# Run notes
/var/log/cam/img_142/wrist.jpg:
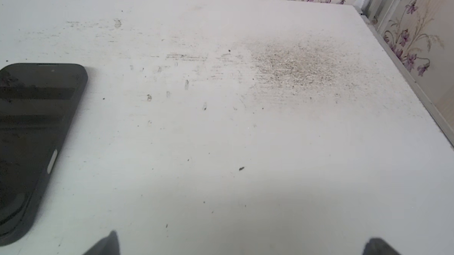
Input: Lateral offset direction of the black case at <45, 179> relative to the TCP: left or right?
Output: The black case at <45, 179> lies to the gripper's left.
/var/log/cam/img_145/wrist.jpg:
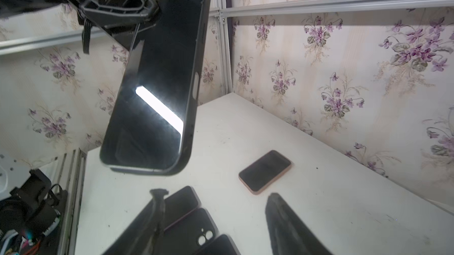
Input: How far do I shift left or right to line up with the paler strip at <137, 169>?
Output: Compared with the fingertips, the paler strip at <137, 169> sits off to the side by 0.046 m to the left.
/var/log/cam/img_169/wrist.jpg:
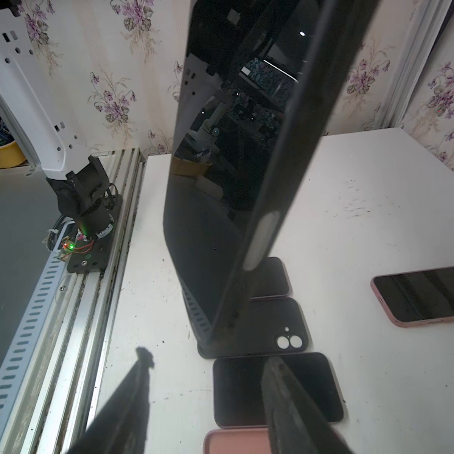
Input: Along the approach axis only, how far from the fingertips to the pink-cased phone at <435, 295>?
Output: Only counting the approach direction, the pink-cased phone at <435, 295> is forward of the fingertip plane by 0.220 m.
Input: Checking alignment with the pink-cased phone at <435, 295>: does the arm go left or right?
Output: Relative to the gripper, the pink-cased phone at <435, 295> is on the right.
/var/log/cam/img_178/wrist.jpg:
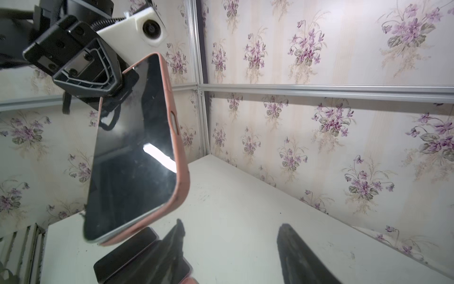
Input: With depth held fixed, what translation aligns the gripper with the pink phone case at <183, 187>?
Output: Aligning the claw with the pink phone case at <183, 187> in the tool frame takes 0.025 m to the left and 0.025 m up.
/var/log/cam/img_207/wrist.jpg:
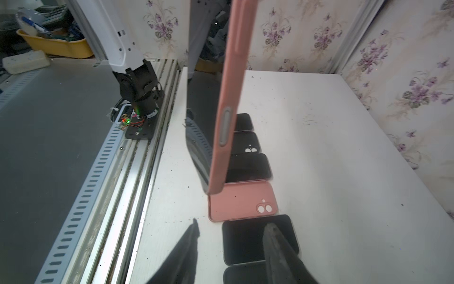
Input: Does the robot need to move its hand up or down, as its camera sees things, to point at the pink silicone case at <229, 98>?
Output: Per the wrist feed, pointing the jaws at the pink silicone case at <229, 98> needs a move up.
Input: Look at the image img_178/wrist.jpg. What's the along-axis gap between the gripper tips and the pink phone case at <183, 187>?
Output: The forward distance from the fingertips along the gripper's axis to the pink phone case at <183, 187> is 0.007 m.
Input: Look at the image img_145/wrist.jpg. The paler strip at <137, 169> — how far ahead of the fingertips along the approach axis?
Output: The remaining forward travel before the fingers are even with the paler strip at <137, 169> is 0.015 m.
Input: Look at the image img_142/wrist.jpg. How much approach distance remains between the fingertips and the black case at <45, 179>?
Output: The remaining forward travel before the fingers are even with the black case at <45, 179> is 0.079 m.
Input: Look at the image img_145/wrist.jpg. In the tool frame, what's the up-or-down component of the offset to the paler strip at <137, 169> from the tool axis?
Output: According to the wrist camera, the paler strip at <137, 169> sits relative to the claw's center line at 0.007 m up.
